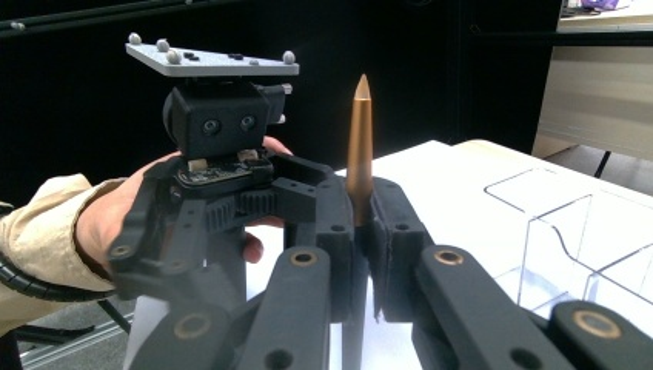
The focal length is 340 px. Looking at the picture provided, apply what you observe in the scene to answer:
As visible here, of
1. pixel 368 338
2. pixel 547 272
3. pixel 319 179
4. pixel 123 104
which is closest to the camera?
pixel 319 179

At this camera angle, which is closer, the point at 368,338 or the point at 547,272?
the point at 547,272

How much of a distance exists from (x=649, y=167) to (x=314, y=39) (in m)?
1.70

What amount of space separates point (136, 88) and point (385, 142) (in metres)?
1.00

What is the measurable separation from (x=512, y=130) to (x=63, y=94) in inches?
60.66

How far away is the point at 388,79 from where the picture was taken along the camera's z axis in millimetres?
1418

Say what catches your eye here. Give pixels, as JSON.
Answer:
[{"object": "brush", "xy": [362, 145]}, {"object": "clear box", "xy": [569, 247]}]

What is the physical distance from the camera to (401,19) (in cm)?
134.9

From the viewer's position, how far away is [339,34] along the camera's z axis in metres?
1.28

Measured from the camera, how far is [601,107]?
4.266 ft

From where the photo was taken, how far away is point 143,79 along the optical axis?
1.07 m

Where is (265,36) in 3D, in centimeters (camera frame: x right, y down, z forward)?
(-21.2, -52.2, 117.6)

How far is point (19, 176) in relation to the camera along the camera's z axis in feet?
3.37

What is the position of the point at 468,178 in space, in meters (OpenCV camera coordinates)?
(0.203, -0.009, 0.474)

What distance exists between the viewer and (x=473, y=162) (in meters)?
0.51

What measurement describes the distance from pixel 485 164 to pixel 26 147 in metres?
1.25

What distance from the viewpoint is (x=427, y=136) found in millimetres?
1603

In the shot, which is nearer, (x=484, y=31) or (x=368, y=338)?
(x=368, y=338)
